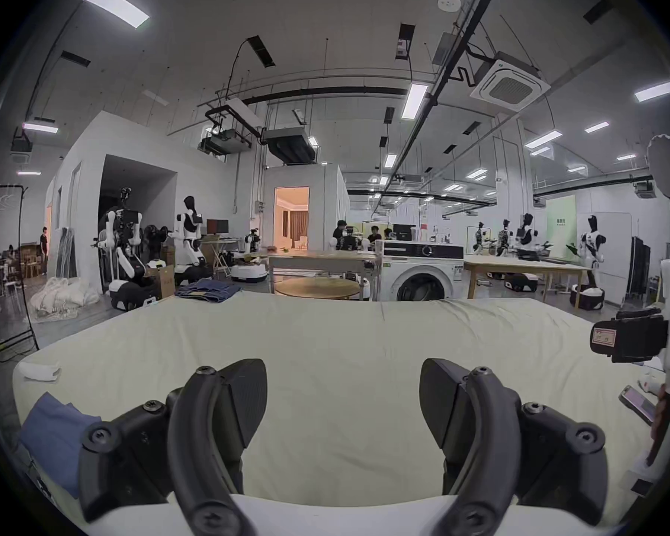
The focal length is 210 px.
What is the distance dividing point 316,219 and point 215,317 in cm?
587.2

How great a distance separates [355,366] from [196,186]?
18.831ft

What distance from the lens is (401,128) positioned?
659.8 cm

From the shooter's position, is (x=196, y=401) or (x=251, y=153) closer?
(x=196, y=401)

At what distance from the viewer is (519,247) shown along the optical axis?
3.279 m

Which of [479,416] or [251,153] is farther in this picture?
[251,153]

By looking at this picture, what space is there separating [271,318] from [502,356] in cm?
74.0

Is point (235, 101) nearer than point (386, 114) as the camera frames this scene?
Yes

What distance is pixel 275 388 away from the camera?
360 mm

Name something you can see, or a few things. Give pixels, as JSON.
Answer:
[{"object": "crumpled blue garment", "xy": [56, 431]}]

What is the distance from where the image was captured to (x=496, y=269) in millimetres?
1247

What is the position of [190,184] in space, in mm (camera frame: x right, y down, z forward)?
(-3538, -2020, 4134)

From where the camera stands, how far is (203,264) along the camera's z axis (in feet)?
10.614

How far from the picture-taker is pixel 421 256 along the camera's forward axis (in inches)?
51.90

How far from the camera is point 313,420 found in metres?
0.289

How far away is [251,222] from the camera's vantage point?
582.8cm

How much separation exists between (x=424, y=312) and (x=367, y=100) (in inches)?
273.50

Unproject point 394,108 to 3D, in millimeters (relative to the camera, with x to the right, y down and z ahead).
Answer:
(1910, -5242, 5489)
